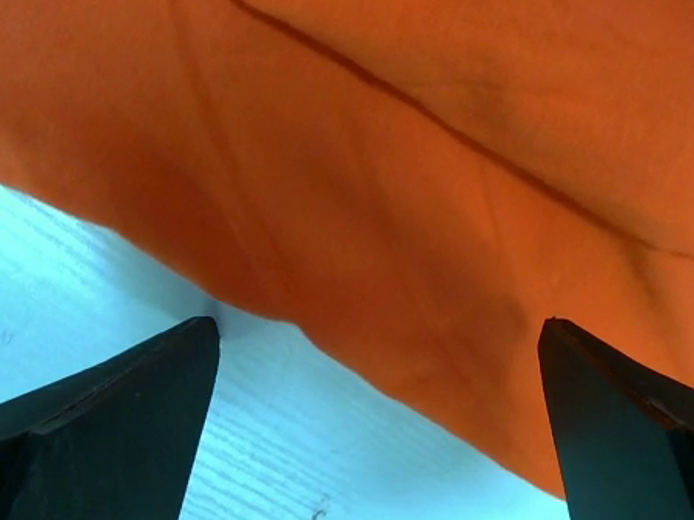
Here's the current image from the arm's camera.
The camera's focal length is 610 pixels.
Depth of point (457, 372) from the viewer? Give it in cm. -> 16.4 cm.
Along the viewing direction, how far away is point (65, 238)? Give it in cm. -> 14.1 cm.
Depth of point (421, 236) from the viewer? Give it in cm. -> 14.9 cm.
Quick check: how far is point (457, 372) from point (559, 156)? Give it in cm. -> 6.5 cm.
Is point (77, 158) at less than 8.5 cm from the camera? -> No.
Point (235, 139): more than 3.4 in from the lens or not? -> Yes.
